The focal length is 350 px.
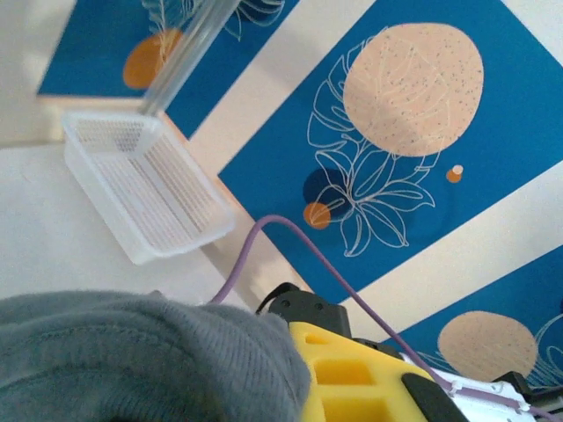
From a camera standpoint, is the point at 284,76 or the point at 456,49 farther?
the point at 284,76

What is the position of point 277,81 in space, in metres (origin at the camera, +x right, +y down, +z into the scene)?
(-0.009, -0.268, 0.716)

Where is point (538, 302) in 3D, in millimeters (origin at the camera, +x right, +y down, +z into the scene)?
(472, 170, 628)

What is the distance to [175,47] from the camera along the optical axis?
0.74m

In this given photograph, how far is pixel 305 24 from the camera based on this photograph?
664 millimetres

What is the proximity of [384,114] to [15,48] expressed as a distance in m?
0.60

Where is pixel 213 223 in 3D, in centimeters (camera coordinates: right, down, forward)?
(-16.1, 3.1, 81.1)

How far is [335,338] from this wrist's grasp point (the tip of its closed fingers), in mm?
17

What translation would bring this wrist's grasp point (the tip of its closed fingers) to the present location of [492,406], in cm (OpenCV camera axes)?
(21.7, 16.9, 26.2)

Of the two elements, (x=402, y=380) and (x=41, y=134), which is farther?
(x=41, y=134)

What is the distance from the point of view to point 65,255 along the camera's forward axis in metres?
0.59

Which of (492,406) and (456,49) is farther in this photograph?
(456,49)

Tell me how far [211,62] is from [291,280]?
52.6cm

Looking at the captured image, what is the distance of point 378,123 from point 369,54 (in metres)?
0.13

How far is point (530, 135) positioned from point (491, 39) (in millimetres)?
171

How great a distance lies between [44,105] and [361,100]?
23.03 inches

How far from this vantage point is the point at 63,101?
2.116 feet

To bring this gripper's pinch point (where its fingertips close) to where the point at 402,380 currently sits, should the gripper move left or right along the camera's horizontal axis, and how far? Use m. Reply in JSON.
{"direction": "right", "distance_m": 0.020}

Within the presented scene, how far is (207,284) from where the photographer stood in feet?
2.52

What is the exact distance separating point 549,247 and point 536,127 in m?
0.21

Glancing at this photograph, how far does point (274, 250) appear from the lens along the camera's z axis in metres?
0.82

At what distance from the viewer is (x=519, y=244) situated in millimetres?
617

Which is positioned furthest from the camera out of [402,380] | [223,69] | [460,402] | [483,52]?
[223,69]

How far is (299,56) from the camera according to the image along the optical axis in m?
0.69

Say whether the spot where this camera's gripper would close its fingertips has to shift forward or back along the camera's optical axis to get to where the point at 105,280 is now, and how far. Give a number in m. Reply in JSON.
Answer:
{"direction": "forward", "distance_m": 0.515}

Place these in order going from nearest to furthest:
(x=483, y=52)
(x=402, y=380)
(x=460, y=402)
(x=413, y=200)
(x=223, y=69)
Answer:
(x=402, y=380), (x=460, y=402), (x=483, y=52), (x=413, y=200), (x=223, y=69)

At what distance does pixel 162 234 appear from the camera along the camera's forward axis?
76.1 cm
